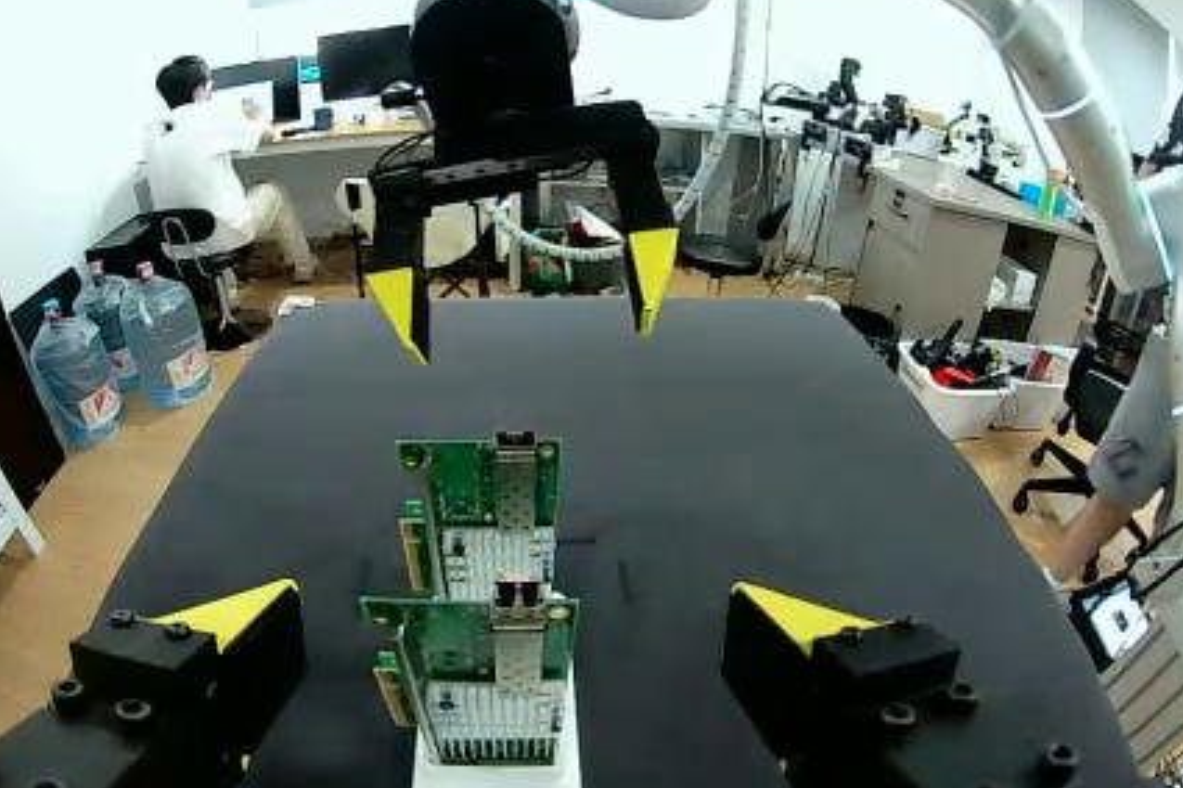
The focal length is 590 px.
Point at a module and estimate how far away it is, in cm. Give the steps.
Location: (480, 533)
Edge pixels: (401, 519), (554, 514)
Apparent size = sqrt((554 - 401)**2 + (519 - 514)**2) = 153 px
True size ~ 6.7 cm
Distance from the camera = focal length * true size / apparent size = 590 * 6.7 / 153 = 25.8 cm
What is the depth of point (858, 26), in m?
2.283
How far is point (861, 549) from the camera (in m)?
0.348
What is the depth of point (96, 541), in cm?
125.7
